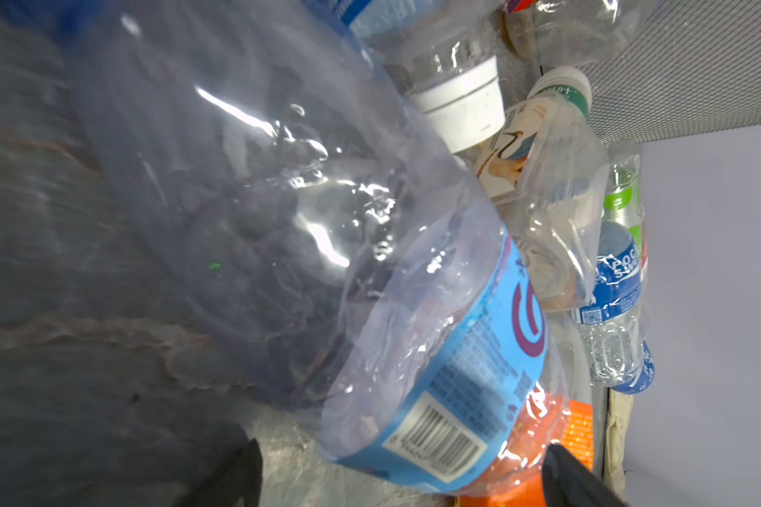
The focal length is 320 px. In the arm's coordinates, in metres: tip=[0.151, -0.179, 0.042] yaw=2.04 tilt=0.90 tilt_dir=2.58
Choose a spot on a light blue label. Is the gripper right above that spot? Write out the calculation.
Light blue label: at (445, 436)
Spot straight below the gripper: (389, 470)
Error right in the image ≈ 0.014 m
Error up in the image ≈ 0.008 m
Image right, in the arm's axes = (cos(yaw), sin(yaw)) = (cos(2.04), sin(2.04)) = (-0.452, 0.892)
Image up, in the arm's axes = (-sin(yaw), cos(yaw)) = (-0.892, -0.452)
Move = error right × image right + error up × image up = 0.014 × (-0.452, 0.892) + 0.008 × (-0.892, -0.452) = (-0.013, 0.009) m
Target = tip + move = (0.151, -0.179) + (-0.013, 0.009) = (0.138, -0.170) m
Length of the move = √((-0.013)² + 0.009²) = 0.016 m
Lined up (within 0.02 m)? 0.016 < 0.02, so yes
